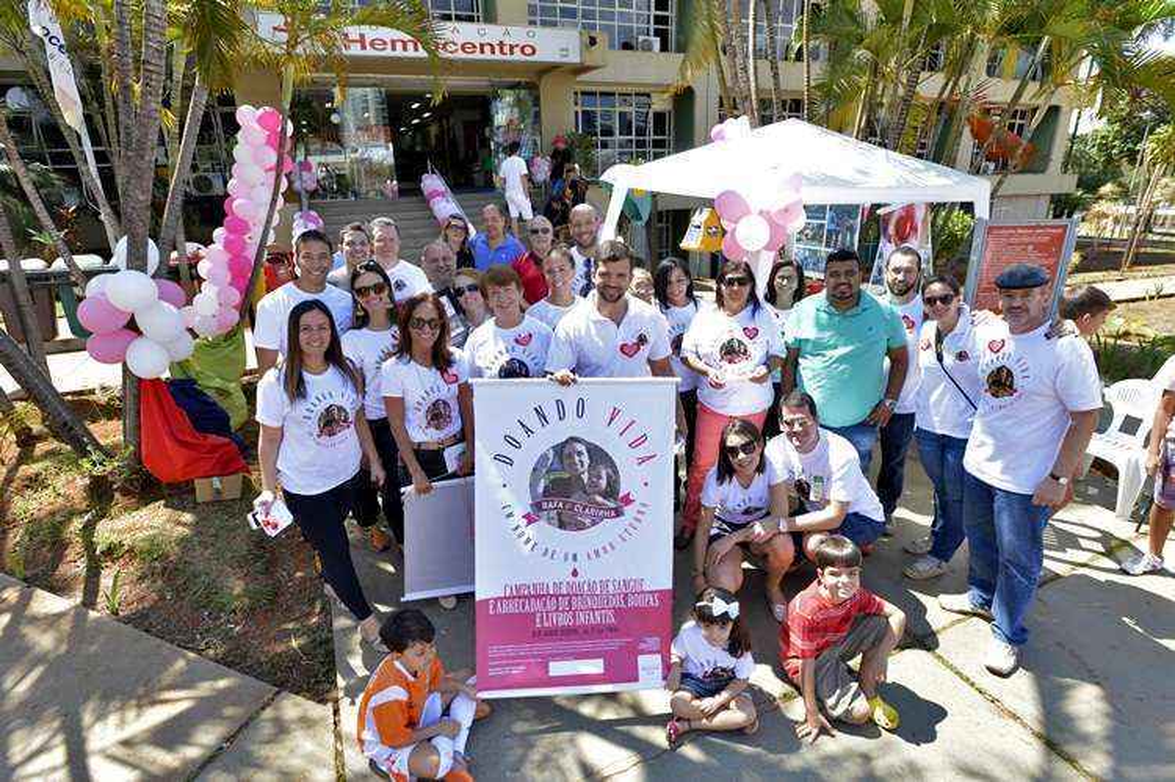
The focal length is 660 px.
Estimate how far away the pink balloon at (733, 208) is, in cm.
453.1
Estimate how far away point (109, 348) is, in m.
4.004
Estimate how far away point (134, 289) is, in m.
3.842
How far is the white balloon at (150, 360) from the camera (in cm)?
397.3
